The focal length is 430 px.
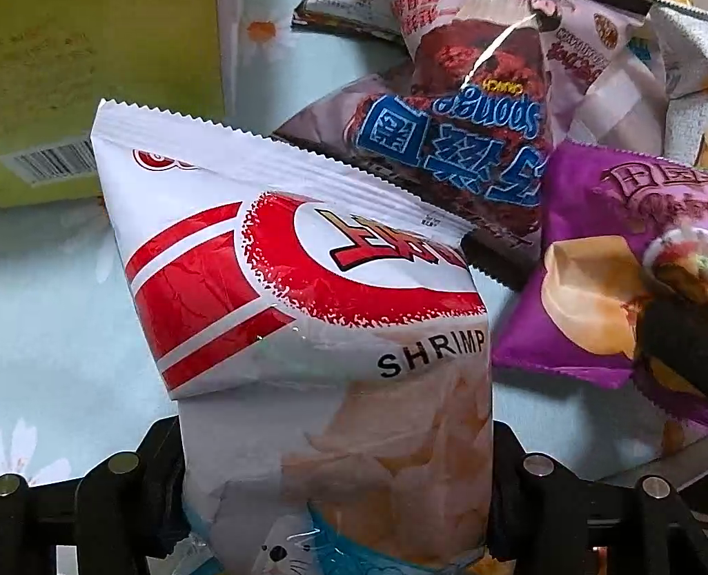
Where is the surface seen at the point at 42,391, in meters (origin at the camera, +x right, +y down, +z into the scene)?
(-0.111, 0.038, 0.119)

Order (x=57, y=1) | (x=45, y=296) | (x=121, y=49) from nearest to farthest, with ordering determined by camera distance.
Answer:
(x=57, y=1) → (x=121, y=49) → (x=45, y=296)

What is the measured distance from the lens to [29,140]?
9.3 centimetres

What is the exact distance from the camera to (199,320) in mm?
66

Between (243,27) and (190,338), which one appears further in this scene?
(243,27)

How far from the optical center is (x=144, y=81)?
9.2 cm

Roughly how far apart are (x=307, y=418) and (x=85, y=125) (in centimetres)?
10.2

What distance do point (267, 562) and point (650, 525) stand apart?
7.2 cm

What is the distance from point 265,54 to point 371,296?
14.1 centimetres

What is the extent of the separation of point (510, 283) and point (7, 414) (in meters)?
0.20

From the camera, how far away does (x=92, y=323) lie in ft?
0.42

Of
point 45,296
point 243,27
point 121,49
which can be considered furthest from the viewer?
point 243,27

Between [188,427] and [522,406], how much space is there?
0.411ft

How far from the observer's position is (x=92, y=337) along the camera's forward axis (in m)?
0.13

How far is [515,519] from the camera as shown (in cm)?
6.6

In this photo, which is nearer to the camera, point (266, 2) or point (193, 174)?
point (193, 174)

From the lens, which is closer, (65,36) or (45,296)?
(65,36)

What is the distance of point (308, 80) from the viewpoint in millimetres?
163

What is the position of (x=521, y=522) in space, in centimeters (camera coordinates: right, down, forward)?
(3.1, 4.3, 6.5)

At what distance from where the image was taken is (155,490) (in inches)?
2.69

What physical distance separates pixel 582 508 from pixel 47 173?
174 mm

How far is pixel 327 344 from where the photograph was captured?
0.07 metres

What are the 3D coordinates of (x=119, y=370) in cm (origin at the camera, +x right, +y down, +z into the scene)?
(-8.0, 2.9, 12.8)
